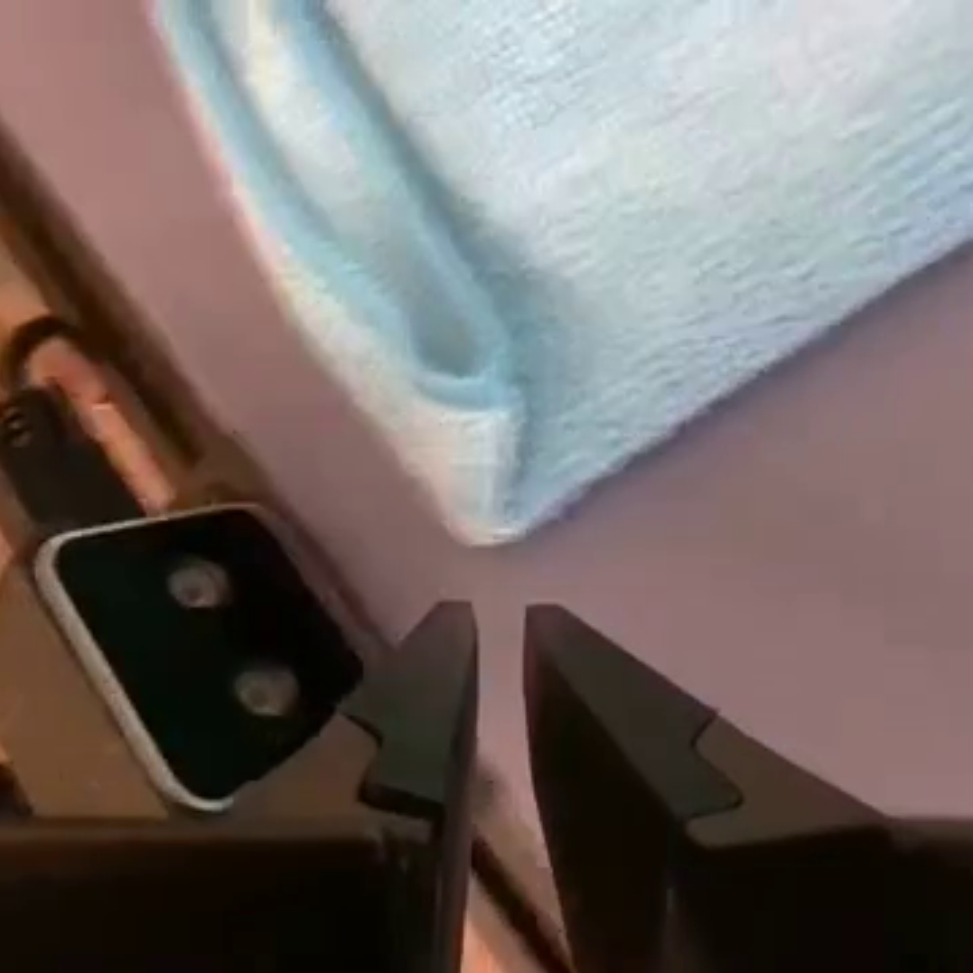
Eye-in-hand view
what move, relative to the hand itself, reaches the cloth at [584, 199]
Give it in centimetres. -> Right 1.7 centimetres; up 5.0 centimetres; forward 5.4 centimetres
